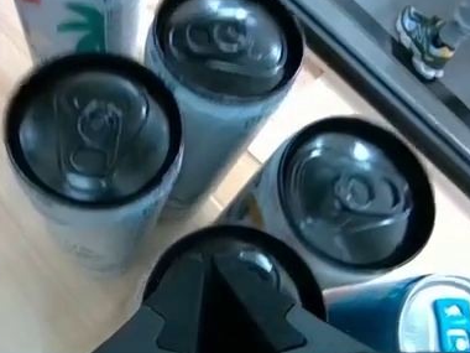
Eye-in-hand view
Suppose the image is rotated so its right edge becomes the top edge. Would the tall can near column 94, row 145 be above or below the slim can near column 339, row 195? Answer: below
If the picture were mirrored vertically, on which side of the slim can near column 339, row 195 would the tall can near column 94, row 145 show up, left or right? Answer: left
